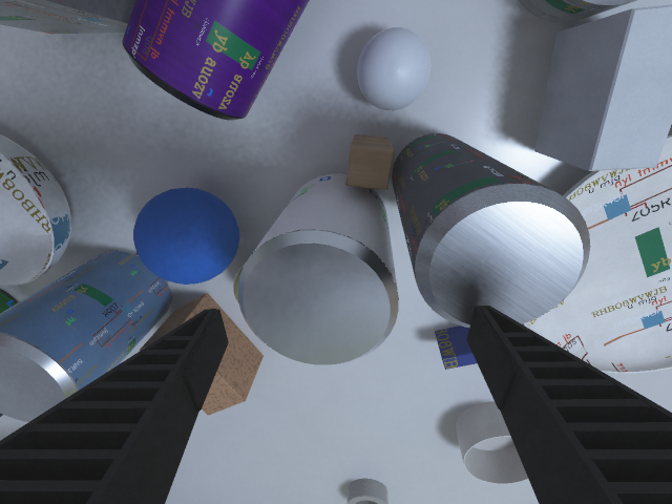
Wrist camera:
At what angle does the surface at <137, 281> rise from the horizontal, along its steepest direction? 90°
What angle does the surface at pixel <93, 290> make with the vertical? 0°
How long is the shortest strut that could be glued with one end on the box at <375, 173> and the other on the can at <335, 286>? 0.5 cm
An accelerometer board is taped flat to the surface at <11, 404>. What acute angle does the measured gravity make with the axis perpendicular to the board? 0°
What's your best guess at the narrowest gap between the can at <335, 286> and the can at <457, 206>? 1.0 cm
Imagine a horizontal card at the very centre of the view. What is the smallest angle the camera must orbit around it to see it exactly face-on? 27°
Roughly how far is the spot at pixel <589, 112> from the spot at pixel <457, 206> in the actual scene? 11.6 cm
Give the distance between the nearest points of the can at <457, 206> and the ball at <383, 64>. 2.2 cm
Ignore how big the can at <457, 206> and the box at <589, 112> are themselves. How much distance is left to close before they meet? 3.8 cm
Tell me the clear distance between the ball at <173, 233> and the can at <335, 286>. 2.9 cm
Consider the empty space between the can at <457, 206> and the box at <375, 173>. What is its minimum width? 0.5 cm
